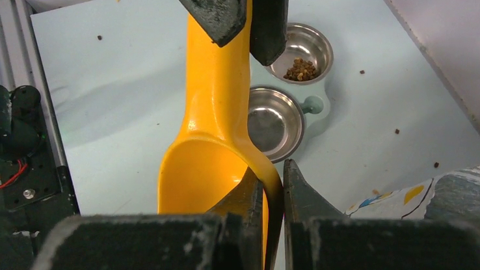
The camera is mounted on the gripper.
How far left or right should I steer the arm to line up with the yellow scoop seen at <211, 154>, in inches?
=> Left: 1.1 in
